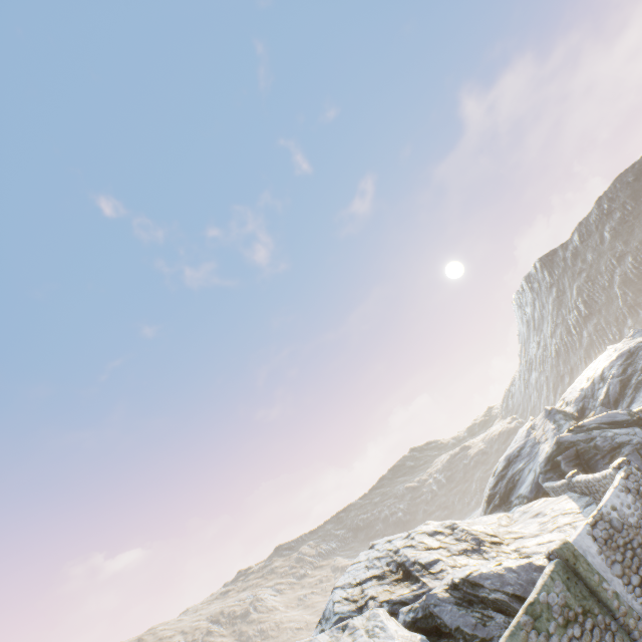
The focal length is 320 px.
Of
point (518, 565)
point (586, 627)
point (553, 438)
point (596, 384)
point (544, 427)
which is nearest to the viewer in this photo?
point (586, 627)

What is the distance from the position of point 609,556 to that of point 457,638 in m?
5.41

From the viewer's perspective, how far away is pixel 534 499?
2381 cm

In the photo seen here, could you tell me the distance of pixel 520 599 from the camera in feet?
34.6

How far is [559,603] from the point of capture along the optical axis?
8773mm

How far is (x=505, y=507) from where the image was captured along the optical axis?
92.8 ft

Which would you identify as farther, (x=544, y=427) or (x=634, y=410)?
(x=544, y=427)

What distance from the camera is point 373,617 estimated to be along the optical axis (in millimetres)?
11727

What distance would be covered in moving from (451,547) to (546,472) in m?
11.3

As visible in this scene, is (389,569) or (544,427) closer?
(389,569)

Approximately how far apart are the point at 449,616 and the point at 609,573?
5057 mm

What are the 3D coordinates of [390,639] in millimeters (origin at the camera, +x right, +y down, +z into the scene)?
(2204, 10069, 10148)

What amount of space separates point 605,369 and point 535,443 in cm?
1109

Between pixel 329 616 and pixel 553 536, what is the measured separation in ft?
37.9

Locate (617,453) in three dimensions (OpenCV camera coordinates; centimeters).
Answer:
(1818, 815, 1969)

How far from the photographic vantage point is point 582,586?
9.20 metres

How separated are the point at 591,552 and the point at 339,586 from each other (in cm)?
1338

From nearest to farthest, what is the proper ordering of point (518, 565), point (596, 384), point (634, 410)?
point (518, 565) < point (634, 410) < point (596, 384)

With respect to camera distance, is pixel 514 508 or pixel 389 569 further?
pixel 514 508

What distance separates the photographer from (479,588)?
11242 millimetres

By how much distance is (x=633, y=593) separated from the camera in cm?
934

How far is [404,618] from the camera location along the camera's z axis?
12461mm

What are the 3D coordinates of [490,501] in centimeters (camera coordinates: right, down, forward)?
(1619, 1725, 3075)
